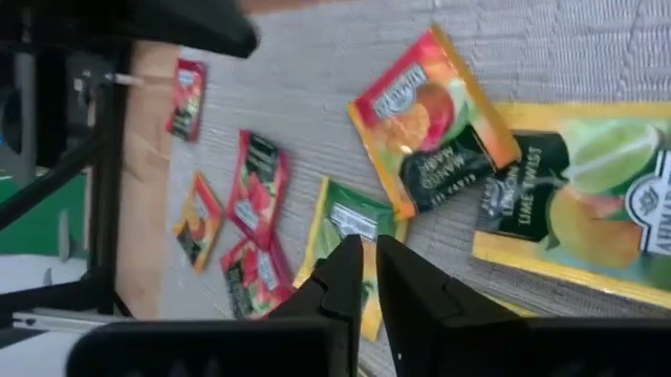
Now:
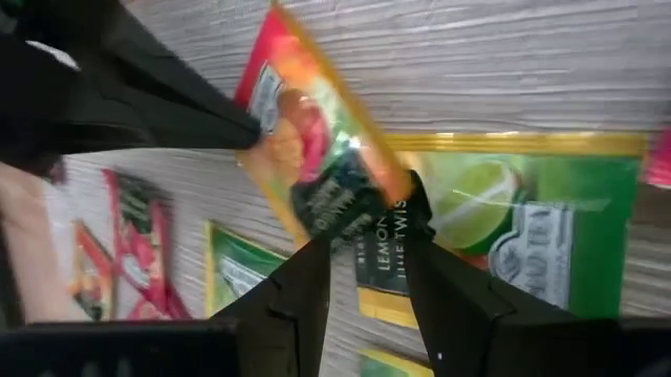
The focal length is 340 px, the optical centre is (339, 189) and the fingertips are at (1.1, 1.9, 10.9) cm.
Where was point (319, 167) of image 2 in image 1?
[439, 139]
